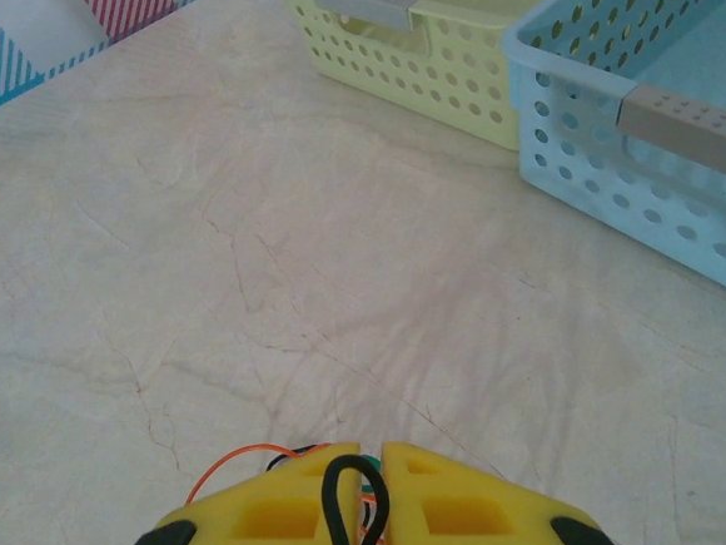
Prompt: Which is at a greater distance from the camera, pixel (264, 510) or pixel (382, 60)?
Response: pixel (382, 60)

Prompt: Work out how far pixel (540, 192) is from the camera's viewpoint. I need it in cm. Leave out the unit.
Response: 26.3

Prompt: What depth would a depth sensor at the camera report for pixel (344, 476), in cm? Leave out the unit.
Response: 7.7

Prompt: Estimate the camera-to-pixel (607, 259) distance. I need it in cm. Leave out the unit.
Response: 22.9

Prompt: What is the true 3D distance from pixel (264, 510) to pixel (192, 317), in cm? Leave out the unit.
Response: 21.2

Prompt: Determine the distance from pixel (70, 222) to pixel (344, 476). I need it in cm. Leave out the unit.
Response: 34.6

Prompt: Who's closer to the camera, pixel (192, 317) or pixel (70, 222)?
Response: pixel (192, 317)

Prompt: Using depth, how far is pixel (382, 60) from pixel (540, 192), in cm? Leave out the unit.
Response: 13.1

